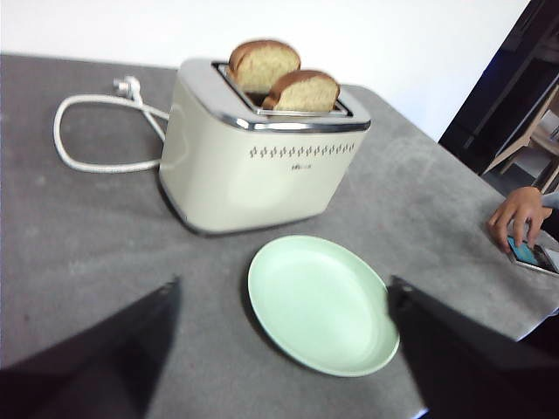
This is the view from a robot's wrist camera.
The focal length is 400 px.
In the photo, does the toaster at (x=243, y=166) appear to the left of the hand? Yes.
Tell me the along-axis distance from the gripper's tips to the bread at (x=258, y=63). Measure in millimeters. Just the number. 402
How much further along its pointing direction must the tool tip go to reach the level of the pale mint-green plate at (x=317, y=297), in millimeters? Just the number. 314
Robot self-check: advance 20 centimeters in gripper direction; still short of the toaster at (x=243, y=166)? Yes.
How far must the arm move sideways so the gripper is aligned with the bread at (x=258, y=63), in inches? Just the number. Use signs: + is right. -1.3
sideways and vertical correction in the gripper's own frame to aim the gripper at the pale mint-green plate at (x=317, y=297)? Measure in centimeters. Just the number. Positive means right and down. [4.0, 20.6]
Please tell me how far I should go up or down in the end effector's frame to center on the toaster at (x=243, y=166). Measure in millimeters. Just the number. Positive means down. 38
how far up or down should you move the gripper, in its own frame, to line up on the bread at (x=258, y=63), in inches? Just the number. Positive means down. -2.7
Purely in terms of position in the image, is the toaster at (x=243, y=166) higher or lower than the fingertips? Higher.
